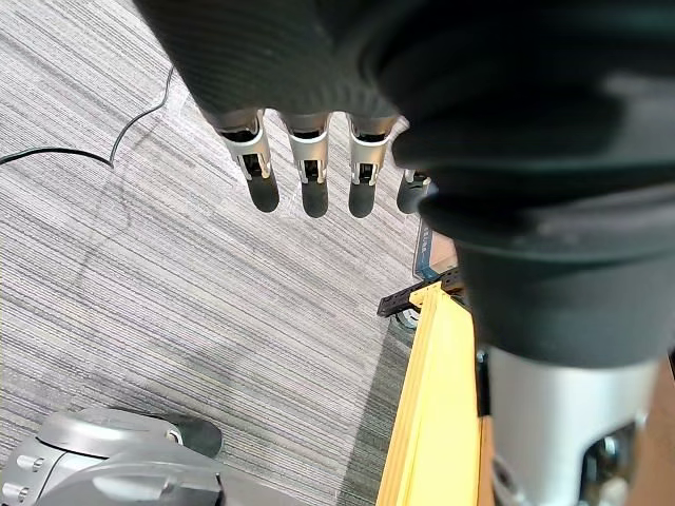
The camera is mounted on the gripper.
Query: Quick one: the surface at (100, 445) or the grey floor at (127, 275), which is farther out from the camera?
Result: The grey floor at (127, 275).
